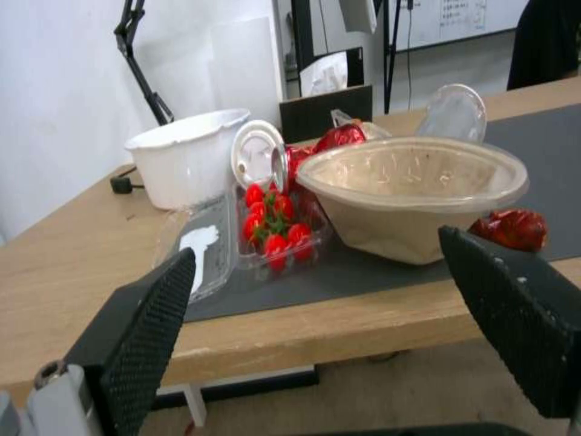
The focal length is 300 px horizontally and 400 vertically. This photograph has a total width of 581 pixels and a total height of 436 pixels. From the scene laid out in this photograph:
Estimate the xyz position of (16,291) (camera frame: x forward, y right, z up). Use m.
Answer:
(0.365, -0.345, -0.065)

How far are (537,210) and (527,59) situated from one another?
1649mm

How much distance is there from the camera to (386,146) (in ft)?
1.119

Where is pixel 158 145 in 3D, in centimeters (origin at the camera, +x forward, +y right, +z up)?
(44.6, -20.1, 8.7)

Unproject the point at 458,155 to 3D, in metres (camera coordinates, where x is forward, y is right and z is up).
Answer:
(0.291, 0.165, 0.049)

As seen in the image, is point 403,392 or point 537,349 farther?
point 403,392

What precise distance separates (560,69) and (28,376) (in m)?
2.125

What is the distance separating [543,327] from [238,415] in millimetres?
1162

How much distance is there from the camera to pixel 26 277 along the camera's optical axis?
391 millimetres

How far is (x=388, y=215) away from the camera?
24.1cm

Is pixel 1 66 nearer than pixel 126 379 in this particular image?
No

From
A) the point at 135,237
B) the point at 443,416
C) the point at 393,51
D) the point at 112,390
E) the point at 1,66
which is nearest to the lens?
the point at 112,390

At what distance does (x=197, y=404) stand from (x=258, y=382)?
0.226 metres

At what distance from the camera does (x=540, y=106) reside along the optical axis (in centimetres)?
67.1

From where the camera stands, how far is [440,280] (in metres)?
0.260

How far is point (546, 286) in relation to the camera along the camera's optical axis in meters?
0.079

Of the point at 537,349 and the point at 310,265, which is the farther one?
the point at 310,265

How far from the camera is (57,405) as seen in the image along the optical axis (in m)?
0.059

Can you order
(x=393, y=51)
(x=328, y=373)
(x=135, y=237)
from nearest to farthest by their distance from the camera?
1. (x=135, y=237)
2. (x=328, y=373)
3. (x=393, y=51)

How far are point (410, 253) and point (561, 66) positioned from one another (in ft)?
6.113

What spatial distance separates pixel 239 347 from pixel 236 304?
0.043 metres

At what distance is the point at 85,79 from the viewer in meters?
0.774

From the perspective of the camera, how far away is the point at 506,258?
0.297ft
